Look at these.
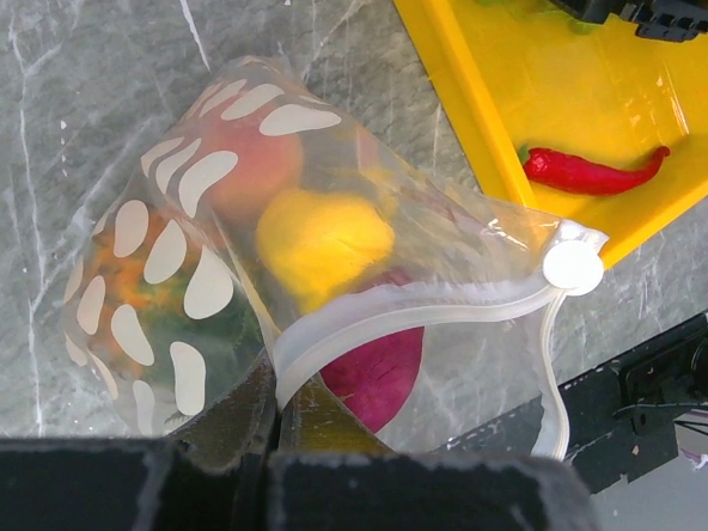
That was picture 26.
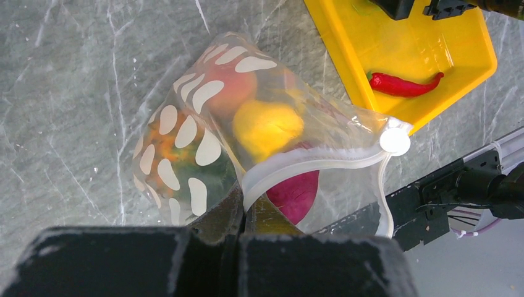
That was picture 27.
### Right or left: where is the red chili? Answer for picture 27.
Right.

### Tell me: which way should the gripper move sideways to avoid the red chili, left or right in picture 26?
Left.

